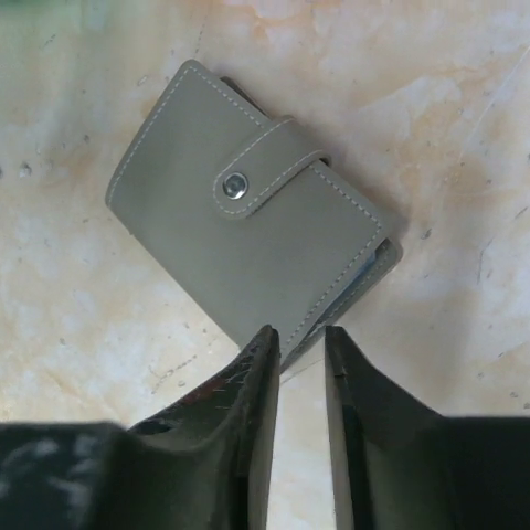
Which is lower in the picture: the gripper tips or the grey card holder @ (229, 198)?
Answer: In the picture, the gripper tips appear lower than the grey card holder @ (229, 198).
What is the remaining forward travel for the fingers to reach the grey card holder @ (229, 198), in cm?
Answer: 4.9cm.
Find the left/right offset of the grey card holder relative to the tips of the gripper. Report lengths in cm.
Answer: That's 2.7cm left.
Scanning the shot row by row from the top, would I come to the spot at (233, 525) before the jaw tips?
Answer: No.
